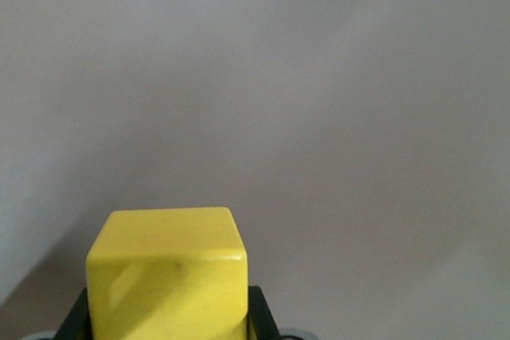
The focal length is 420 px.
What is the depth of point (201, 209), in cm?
18.2
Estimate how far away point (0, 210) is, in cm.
39.9
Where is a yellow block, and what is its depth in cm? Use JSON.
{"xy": [167, 270], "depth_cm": 13.7}
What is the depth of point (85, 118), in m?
0.381
